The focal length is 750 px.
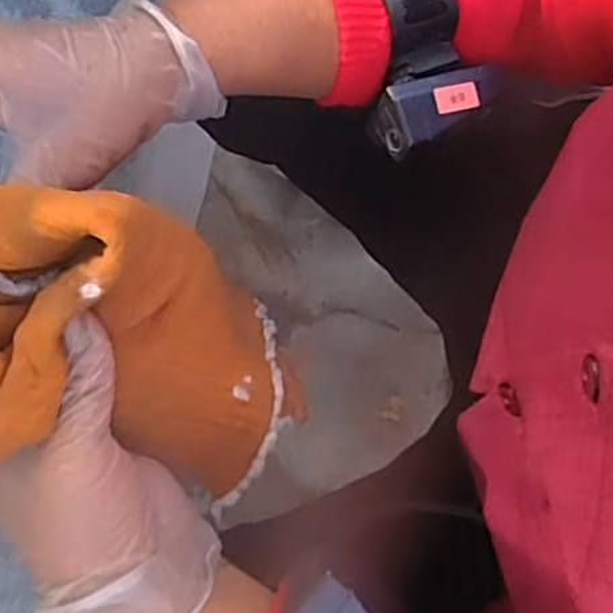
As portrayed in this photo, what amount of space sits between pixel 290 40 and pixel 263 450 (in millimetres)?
184

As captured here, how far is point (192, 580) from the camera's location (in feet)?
1.011

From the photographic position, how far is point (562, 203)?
1.000 ft

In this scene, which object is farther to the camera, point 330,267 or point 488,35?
point 330,267

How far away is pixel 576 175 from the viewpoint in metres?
0.297

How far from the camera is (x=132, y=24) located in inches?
11.35

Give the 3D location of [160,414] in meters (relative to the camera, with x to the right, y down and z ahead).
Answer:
(-0.061, 0.043, 0.331)

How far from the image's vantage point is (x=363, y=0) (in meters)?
0.313

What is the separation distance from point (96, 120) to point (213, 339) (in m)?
0.113

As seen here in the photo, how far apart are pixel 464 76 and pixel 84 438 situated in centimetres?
22.6

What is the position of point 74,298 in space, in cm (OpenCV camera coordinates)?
(-7.6, -0.4, 25.1)

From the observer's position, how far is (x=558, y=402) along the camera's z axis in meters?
0.272

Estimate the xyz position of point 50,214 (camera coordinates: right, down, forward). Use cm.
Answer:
(-8.5, -3.2, 24.8)

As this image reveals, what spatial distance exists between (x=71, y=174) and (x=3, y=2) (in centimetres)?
24.9

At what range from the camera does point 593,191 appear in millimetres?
278

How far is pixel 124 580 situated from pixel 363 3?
0.813ft

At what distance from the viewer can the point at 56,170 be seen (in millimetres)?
279

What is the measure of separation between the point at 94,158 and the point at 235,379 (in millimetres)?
120

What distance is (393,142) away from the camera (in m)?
0.339
